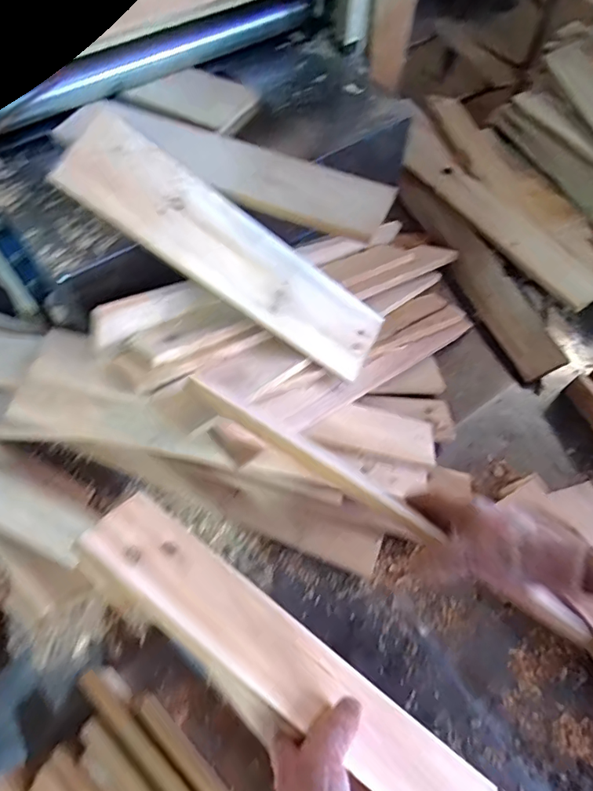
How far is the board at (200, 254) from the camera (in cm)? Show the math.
Edge pixels: (74, 141), (362, 361)
Real span ≈ 42.8 cm
Span in pixels = √((362 − 74)² + (361 − 141)²) = 362 px
Focal length ≈ 490 px
Distance = focal length × real span ÷ span in pixels = 490 × 42.8 ÷ 362 = 57.9 cm
